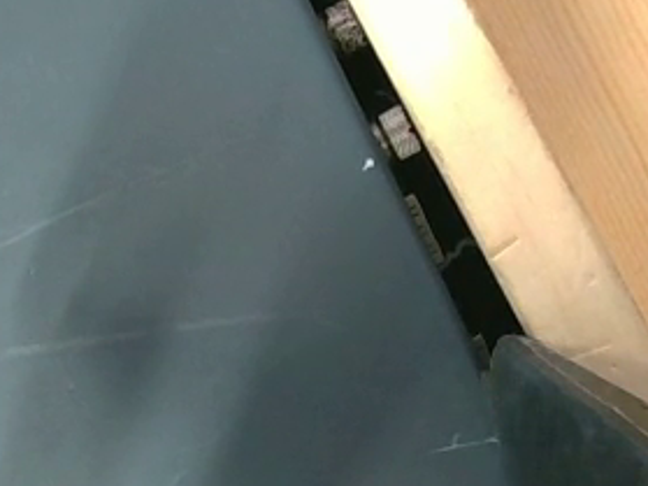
Question: Estimate how far from the lens pixel (166, 447) is.
Answer: I'd estimate 16.2 cm.

Question: How far away does pixel (609, 15) sit from the point where this was shot?
Answer: 18.7 cm.

Question: What depth does the camera see pixel (75, 261) at?
Answer: Roughly 16.4 cm from the viewpoint.

Question: Let me check the distance from pixel (75, 261) to pixel (1, 377).
Answer: roughly 2.7 cm

Question: distance from camera to pixel (437, 22)?
Answer: 14.7 cm, roughly.

Question: what is distance between pixel (609, 15) and pixel (68, 59)
Answer: The distance is about 10.7 cm.

Question: Estimate the distance that separates pixel (437, 22) and pixel (382, 473).
Answer: Close to 7.5 cm.

Question: Let me know the depth of pixel (68, 59).
Answer: Pixel (68, 59) sits about 16.4 cm away.

